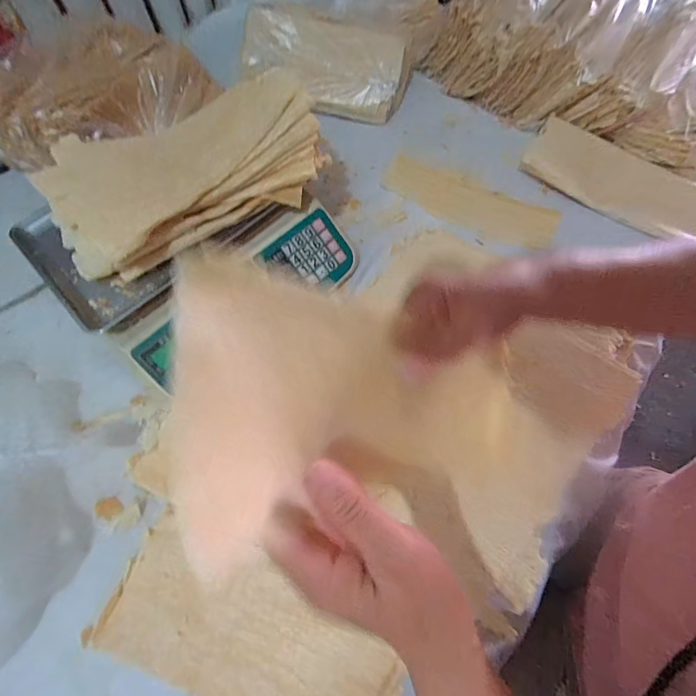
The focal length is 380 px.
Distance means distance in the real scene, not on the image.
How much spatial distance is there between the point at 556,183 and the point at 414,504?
53.7 centimetres

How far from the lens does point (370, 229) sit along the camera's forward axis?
591 millimetres

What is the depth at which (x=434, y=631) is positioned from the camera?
0.176 metres

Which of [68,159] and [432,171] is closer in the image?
[68,159]

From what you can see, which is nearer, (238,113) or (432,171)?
(238,113)

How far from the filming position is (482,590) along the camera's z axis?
357 mm

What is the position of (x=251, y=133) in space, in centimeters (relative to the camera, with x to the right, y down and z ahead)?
(-11.4, -25.5, 45.0)

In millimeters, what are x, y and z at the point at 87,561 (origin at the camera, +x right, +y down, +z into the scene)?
(-283, 232, 411)

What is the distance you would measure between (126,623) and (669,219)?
0.853m

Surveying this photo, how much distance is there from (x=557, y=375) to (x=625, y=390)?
0.073 metres

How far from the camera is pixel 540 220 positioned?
23.05 inches

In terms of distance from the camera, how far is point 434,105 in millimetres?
729

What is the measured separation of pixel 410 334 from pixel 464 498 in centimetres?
22.1

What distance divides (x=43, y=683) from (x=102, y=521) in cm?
14.4

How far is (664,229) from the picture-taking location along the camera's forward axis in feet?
1.816

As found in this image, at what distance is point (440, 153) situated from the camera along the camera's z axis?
667 mm

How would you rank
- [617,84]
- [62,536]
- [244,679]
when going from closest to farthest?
[244,679] < [62,536] < [617,84]

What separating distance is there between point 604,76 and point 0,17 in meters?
1.012

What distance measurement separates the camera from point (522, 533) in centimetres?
37.4

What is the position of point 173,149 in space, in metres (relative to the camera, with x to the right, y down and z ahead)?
(-0.208, -0.237, 0.452)

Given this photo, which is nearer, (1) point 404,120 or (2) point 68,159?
(2) point 68,159

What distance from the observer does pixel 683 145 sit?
573 mm

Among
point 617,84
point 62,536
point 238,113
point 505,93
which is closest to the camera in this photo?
point 62,536
